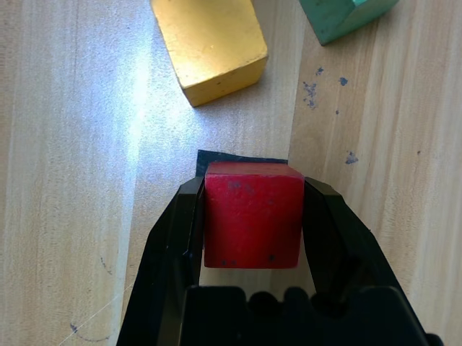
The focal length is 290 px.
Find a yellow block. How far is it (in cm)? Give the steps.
Location: (214, 40)
Edge pixels: (170, 54), (258, 23)
Size in pixels = sqrt((258 - 170)^2 + (54 - 23)^2) = 93 px
Physical size: about 4.0 cm
Distance from the camera = focal length * physical size / size in pixels = 290 * 4.0 / 93 = 12.5 cm
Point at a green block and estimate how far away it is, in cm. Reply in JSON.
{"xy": [334, 18], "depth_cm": 13.6}
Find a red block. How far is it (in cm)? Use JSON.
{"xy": [254, 200], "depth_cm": 11.6}
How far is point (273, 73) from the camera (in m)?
0.153
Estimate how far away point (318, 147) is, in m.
0.153
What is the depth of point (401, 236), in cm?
15.6
